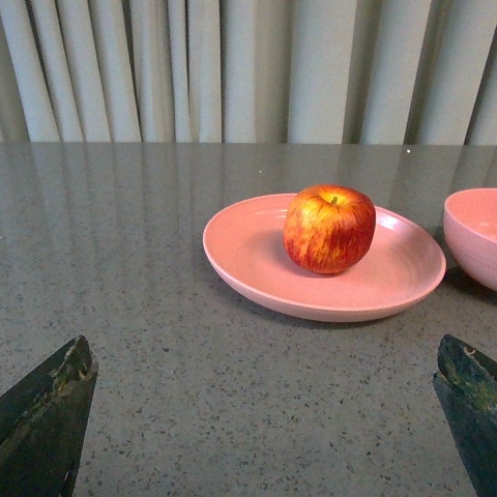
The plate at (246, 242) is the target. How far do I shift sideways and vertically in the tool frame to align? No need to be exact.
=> right: 2 centimetres, down: 11 centimetres
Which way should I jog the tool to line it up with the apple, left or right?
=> right
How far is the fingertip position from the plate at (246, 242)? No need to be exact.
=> 27 centimetres
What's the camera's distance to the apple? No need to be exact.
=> 30 centimetres
